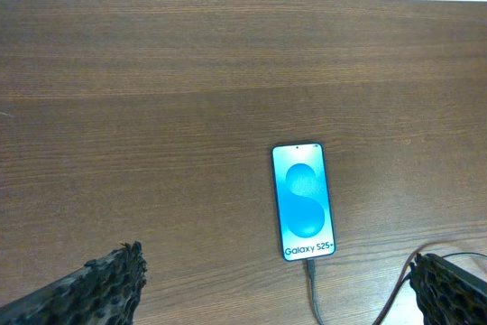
<question>What's the grasp width for the phone?</question>
<answer>0.073 m</answer>
<question>What's the real length of the phone, longest dimension?</question>
<answer>0.157 m</answer>
